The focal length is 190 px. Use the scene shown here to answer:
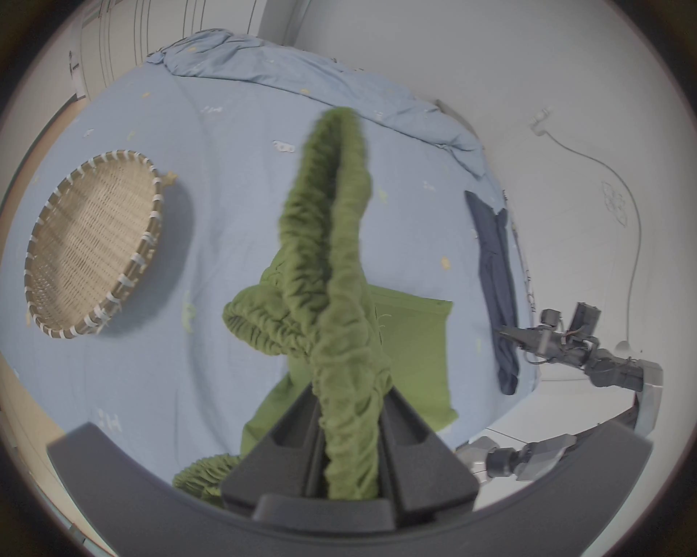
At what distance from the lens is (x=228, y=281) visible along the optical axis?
0.763ft

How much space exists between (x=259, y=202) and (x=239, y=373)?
0.260 m

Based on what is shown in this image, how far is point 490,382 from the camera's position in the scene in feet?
1.345

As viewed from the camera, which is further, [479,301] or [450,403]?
[479,301]

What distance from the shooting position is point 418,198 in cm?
45.5

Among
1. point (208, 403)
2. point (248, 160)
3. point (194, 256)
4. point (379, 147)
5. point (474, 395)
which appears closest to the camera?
point (208, 403)

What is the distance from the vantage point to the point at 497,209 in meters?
0.737

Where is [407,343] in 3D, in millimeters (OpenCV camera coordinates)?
(103, 113, 310)

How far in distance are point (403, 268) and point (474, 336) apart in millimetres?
276

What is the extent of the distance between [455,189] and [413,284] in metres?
0.459

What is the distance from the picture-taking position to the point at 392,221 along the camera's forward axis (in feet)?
1.274

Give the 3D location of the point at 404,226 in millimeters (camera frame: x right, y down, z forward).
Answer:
(124, -116, 401)

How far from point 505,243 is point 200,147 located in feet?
3.269

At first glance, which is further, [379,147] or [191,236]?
[379,147]

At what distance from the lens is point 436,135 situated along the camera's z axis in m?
0.581

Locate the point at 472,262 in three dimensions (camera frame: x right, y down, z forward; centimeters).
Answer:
(36.8, -4.9, 49.2)

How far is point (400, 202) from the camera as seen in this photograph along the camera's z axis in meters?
0.418

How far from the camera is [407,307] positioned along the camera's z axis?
324 mm

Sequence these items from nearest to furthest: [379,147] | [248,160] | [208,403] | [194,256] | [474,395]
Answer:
[208,403] → [194,256] → [248,160] → [474,395] → [379,147]

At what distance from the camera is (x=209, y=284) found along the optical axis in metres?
0.220

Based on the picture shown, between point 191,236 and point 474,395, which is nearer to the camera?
point 191,236

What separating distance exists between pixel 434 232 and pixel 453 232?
0.304ft

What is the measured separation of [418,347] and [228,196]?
41.8 centimetres
